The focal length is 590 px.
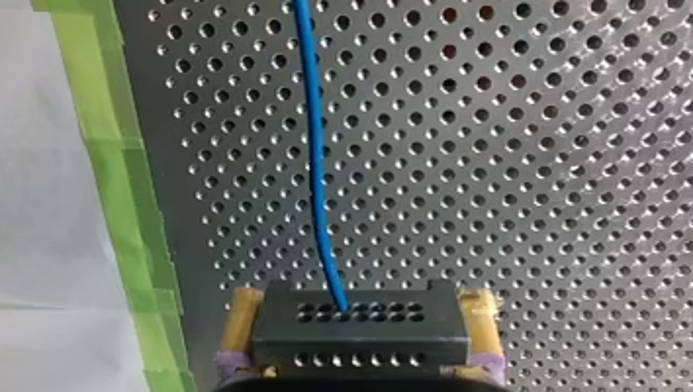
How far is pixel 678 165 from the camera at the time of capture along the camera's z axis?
0.371m

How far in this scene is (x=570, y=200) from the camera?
387 mm

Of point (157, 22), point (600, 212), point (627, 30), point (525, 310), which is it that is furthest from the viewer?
point (525, 310)

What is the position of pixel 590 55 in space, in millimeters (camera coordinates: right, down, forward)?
(139, -79, 339)

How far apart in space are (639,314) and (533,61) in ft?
0.695

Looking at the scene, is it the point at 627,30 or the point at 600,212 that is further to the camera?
the point at 600,212

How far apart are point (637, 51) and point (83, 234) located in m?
0.390

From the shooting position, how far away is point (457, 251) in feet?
1.359

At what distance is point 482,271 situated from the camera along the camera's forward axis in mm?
422

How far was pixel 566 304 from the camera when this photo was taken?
42.7cm

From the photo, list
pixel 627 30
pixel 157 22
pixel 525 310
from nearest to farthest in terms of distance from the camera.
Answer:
pixel 627 30
pixel 157 22
pixel 525 310

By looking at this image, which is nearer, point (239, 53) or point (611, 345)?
point (239, 53)

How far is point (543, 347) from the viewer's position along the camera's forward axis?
0.450 m

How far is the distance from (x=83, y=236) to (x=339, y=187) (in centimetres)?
20.0

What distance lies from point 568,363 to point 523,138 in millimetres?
203

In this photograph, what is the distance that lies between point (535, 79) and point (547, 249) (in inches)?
4.84

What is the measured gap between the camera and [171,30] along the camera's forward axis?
1.174 ft

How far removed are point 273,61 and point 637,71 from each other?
0.211 metres

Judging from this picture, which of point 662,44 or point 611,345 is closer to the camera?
point 662,44

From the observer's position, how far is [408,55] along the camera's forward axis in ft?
1.150

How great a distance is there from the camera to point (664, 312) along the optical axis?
0.422 metres

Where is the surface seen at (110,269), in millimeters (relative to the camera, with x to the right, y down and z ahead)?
(-181, 57, 454)

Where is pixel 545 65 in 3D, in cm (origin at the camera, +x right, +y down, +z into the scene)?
(11.5, -7.5, 34.5)
